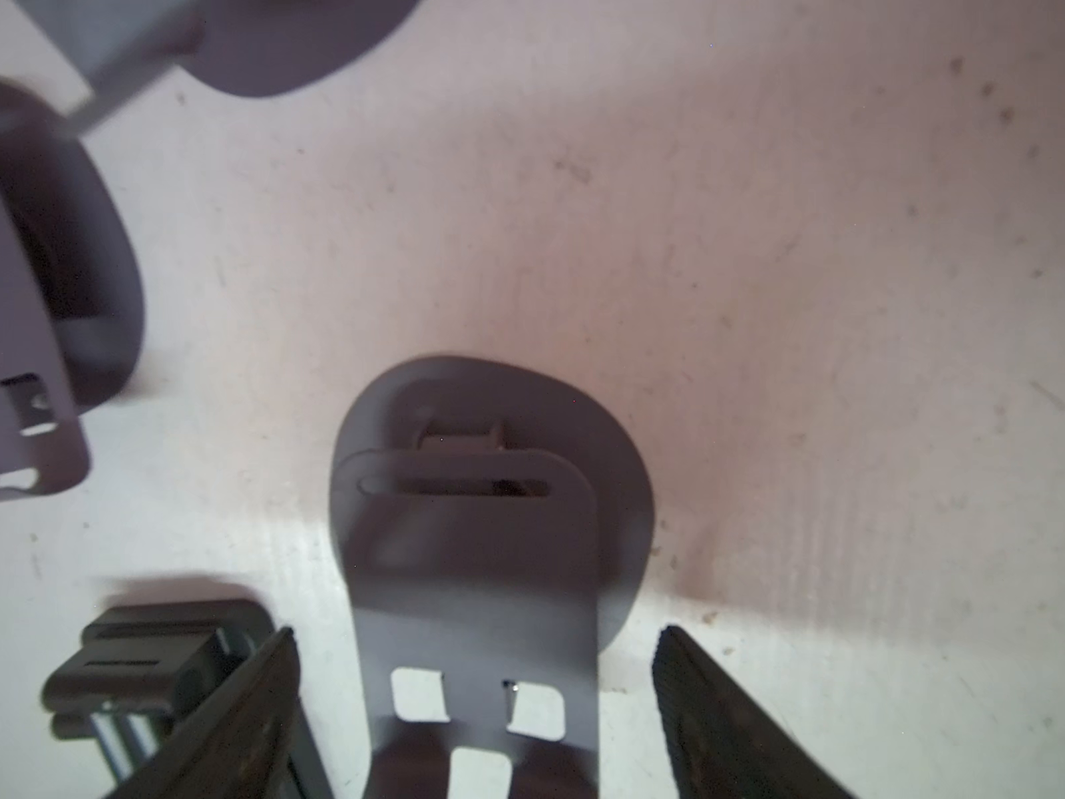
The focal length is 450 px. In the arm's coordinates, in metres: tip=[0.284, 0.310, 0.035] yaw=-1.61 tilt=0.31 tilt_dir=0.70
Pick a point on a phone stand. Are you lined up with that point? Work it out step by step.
Phone stand: pixel (466, 554)
Where the gripper would land: (493, 625)
Error right in the picture ≈ -0.006 m
Error up in the picture ≈ 0.017 m
Picture right, in the arm's axes = (cos(yaw), sin(yaw)) = (cos(-1.61), sin(-1.61)) = (-0.039, -0.999)
Picture up, in the arm's axes = (-sin(yaw), cos(yaw)) = (0.999, -0.039)
Move = error right * picture right + error up * picture up = -0.006 * (-0.039, -0.999) + 0.017 * (0.999, -0.039) = (0.017, 0.005) m
New position = tip + move = (0.284, 0.310) + (0.017, 0.005) = (0.301, 0.315) m
Length of the move = sqrt(0.017^2 + 0.005^2) = 0.018 m
Lined up (within 0.02 m)? 0.018 < 0.02, so yes
